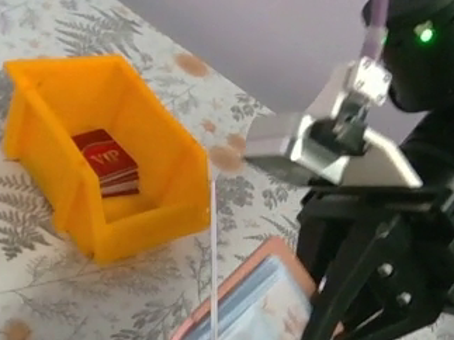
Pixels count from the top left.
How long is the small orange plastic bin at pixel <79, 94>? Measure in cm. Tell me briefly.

I'd guess 18.7 cm.

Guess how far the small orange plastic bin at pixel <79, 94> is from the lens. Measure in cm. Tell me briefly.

Maybe 55.9 cm.

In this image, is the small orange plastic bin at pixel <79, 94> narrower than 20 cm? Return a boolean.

True

